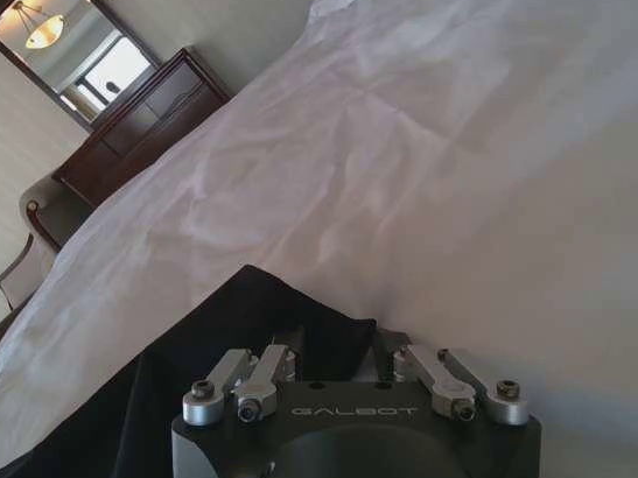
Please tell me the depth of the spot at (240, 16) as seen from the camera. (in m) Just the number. 3.066
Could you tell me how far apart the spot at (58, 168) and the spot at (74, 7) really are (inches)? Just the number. 40.6
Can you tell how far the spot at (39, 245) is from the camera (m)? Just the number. 2.996
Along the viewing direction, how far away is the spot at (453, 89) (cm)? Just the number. 33.2
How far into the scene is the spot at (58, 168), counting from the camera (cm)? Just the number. 282.5
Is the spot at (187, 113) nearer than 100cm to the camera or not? no
